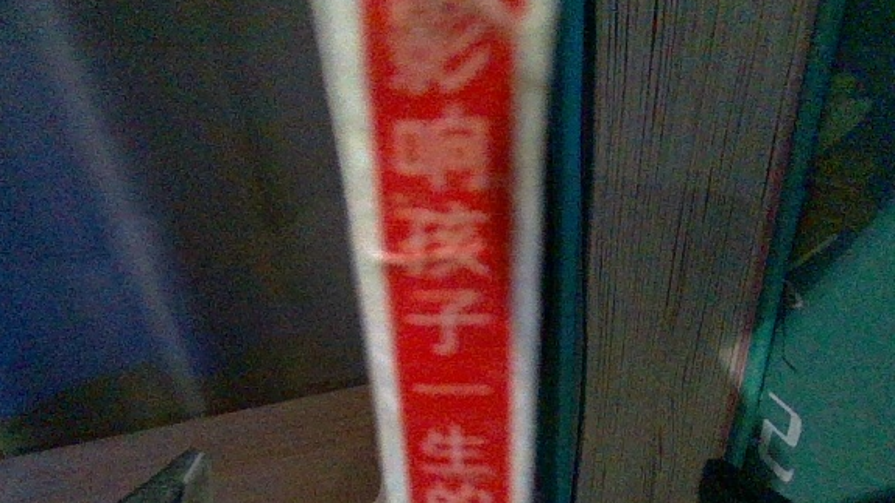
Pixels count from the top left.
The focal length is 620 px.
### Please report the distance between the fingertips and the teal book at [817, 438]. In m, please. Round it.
0.07 m

